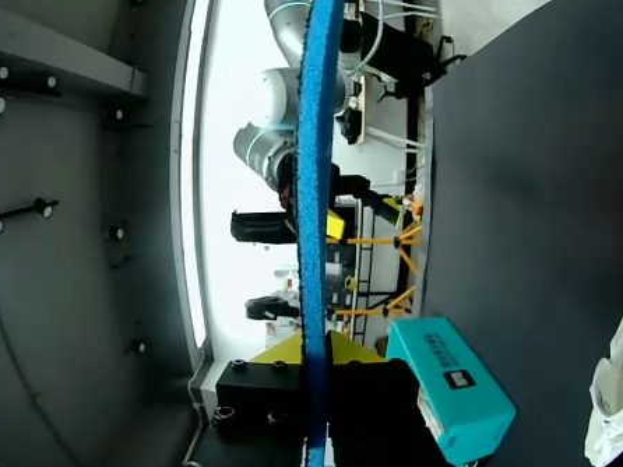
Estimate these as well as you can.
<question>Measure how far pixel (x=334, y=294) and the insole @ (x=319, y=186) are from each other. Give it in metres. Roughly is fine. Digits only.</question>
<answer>3.0</answer>
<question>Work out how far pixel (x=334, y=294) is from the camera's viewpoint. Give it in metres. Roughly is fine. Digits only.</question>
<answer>2.9</answer>
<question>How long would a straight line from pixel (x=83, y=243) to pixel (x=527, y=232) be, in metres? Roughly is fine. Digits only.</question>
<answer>3.2</answer>
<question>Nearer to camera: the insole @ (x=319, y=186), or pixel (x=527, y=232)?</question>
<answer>insole @ (x=319, y=186)</answer>
